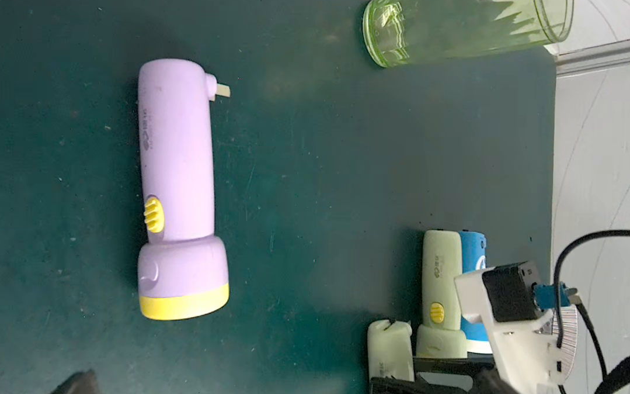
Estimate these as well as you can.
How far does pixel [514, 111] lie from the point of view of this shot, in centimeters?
59.5 centimeters, roughly.
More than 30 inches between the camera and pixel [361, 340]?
nope
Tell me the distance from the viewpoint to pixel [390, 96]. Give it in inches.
Roughly 14.8 inches from the viewpoint.
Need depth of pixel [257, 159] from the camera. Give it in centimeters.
It's about 26.6 centimeters away.
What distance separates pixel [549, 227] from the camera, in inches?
27.5 inches from the camera.
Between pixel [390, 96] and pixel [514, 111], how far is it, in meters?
approx 0.312 meters
